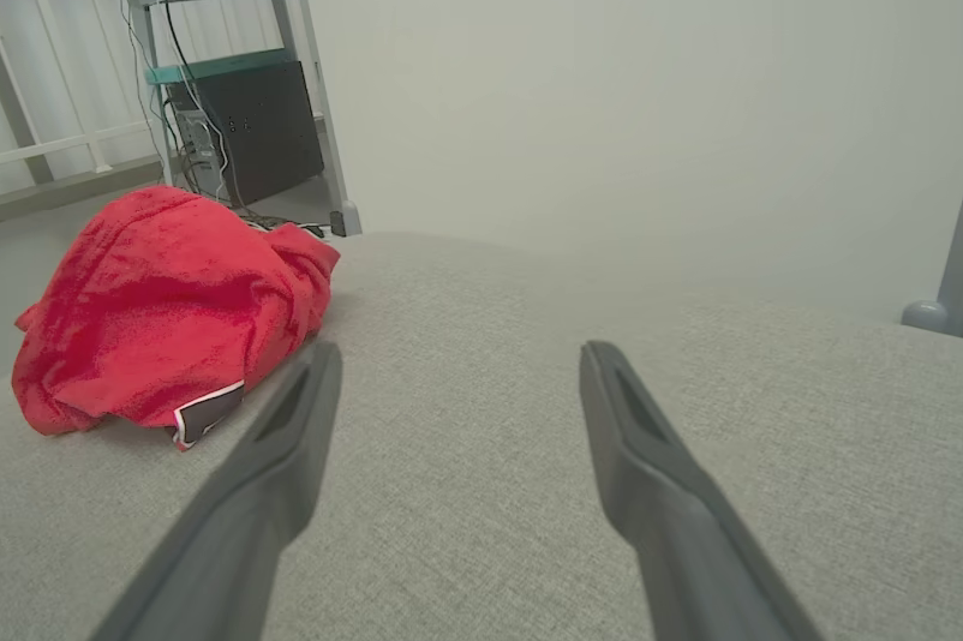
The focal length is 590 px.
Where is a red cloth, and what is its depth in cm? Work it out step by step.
Pixel: (180, 304)
Edges: (137, 422), (208, 199)
Apparent size = sqrt((208 - 137)**2 + (422 - 199)**2) = 234 px
True size ~ 14.1 cm
Depth = focal length * true size / apparent size = 590 * 14.1 / 234 = 35.6 cm
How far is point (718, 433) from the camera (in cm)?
26.6
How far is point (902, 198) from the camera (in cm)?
58.5
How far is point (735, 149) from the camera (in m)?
0.671
